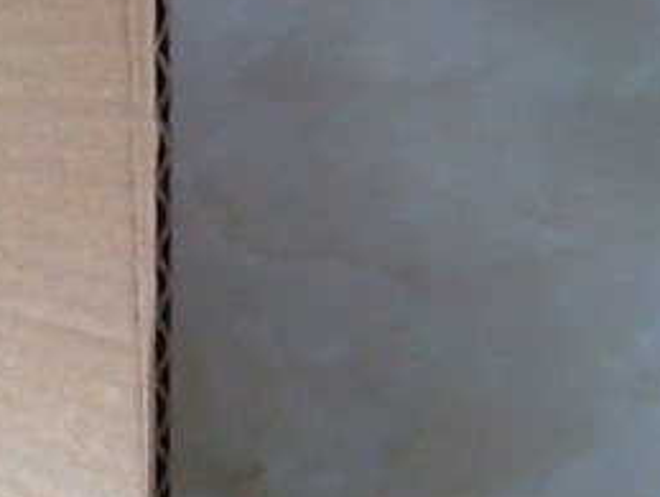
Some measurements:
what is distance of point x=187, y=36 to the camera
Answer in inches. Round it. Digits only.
9

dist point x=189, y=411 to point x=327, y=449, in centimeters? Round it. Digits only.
3

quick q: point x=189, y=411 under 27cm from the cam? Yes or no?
Yes

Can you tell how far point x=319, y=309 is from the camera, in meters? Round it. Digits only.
0.21

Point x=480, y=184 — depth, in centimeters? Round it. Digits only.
21

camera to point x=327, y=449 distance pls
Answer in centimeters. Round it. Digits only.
21

